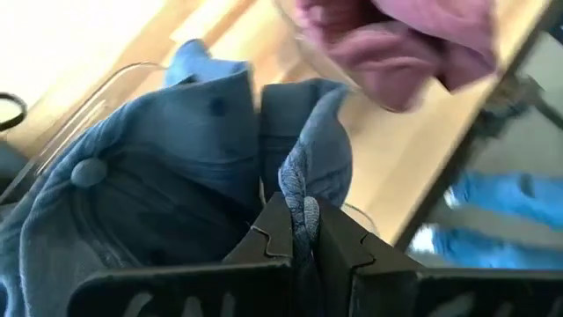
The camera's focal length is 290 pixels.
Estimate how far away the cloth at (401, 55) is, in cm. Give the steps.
Actual size ≈ 12.8 cm
Edges: (329, 55), (494, 55)
Apparent size = 494 − 329 = 165 px
Distance from the camera = focal length × actual size ÷ apparent size = 290 × 12.8 ÷ 165 = 22.5 cm
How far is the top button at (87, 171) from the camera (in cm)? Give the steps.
Actual size ≈ 1.3 cm
Edges: (84, 160), (92, 185)
Apparent size = √((92 − 84)² + (185 − 160)²) = 26 px
Distance from the camera = focal length × actual size ÷ apparent size = 290 × 1.3 ÷ 26 = 14.5 cm
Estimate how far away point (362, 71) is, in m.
0.237
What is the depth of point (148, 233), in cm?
14.8
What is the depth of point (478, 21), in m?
0.209
